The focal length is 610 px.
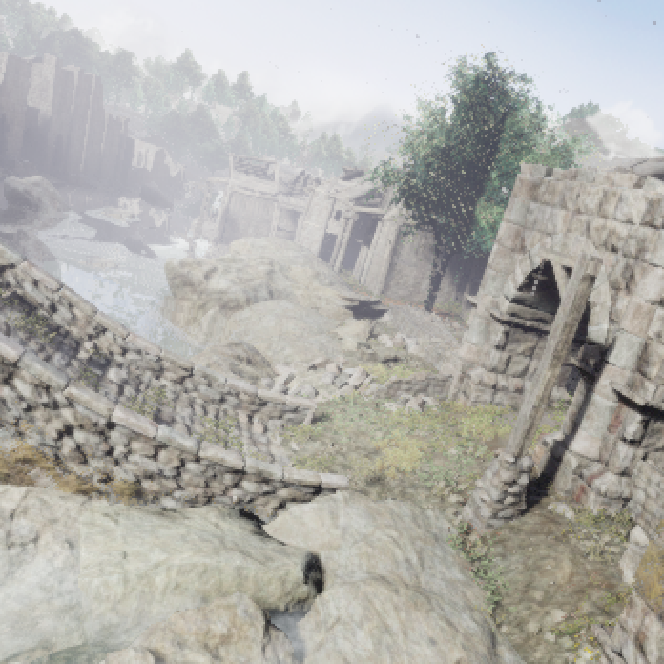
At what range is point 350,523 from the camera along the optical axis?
9881mm

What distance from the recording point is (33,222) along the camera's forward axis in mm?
42994

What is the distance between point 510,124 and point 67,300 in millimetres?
25213

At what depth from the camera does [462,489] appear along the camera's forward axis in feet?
37.3

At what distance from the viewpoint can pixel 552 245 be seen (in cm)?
1368

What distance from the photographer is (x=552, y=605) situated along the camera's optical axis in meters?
8.16

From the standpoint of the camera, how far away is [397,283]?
40.4m

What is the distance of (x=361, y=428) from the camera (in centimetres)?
1432

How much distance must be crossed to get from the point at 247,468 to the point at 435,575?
3677 millimetres

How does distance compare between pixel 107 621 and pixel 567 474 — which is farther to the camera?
pixel 567 474

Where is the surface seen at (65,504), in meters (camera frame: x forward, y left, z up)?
(9.74, 3.90, -2.66)

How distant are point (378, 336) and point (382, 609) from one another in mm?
15533

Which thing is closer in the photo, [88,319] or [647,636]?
[647,636]

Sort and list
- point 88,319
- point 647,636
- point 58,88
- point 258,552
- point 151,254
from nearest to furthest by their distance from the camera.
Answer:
point 647,636
point 258,552
point 88,319
point 151,254
point 58,88

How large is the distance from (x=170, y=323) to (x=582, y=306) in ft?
62.6

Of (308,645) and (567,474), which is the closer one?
(308,645)

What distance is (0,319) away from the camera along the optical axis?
11.6 metres

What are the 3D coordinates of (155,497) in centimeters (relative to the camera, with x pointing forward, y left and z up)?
(1045, 283, -278)

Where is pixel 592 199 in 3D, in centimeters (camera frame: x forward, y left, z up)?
(1281, -565, 283)

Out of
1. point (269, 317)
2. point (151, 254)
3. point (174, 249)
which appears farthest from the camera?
point (174, 249)

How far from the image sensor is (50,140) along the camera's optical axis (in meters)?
81.3

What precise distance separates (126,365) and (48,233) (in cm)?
3472

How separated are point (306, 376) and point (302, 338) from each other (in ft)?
10.5
